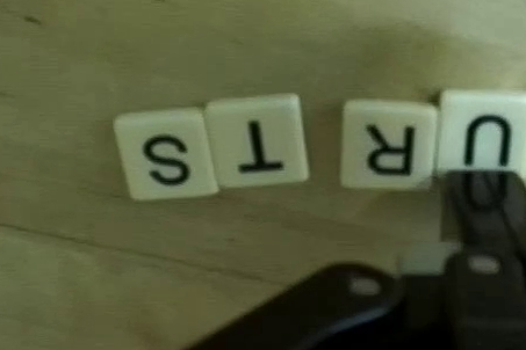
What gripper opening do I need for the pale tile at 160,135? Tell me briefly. Probably around 0.7 inches.
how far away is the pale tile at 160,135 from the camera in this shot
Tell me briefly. Somewhere near 6.8 inches.
